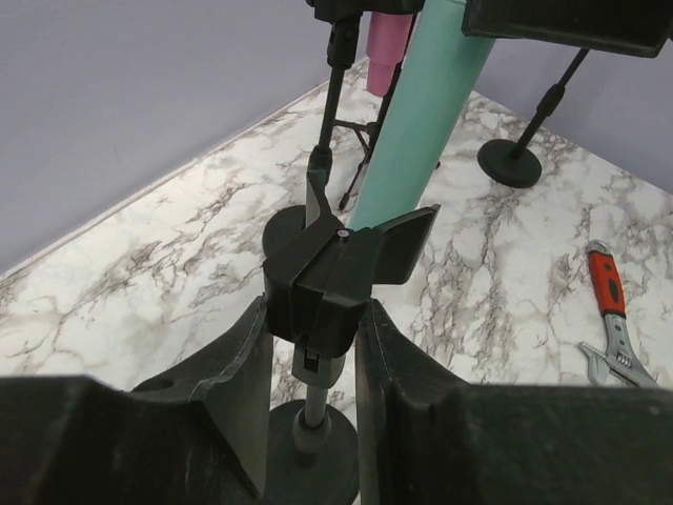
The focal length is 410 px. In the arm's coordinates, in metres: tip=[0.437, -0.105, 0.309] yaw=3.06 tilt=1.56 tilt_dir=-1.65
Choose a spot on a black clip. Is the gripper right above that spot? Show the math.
Black clip: pixel (326, 279)
Where the gripper would land: (321, 309)
Offset right in the picture: about -0.001 m
Offset up in the picture: about -0.007 m, after correcting for the viewing angle (in raw pixels, the point is above the landing spot)
Picture right, in the arm's axes = (cos(yaw), sin(yaw)) = (cos(3.06), sin(3.06)) = (-0.997, 0.082)
Picture up, in the arm's axes = (-sin(yaw), cos(yaw)) = (-0.082, -0.997)
Move = offset right * picture right + offset up * picture up = -0.001 * (-0.997, 0.082) + (-0.007) * (-0.082, -0.997) = (0.002, 0.007) m
Target = tip + move = (0.437, -0.105) + (0.002, 0.007) = (0.439, -0.098) m
Length of the move = sqrt(0.002^2 + 0.007^2) = 0.007 m
Lined up (within 0.02 m)? 0.007 < 0.02, so yes
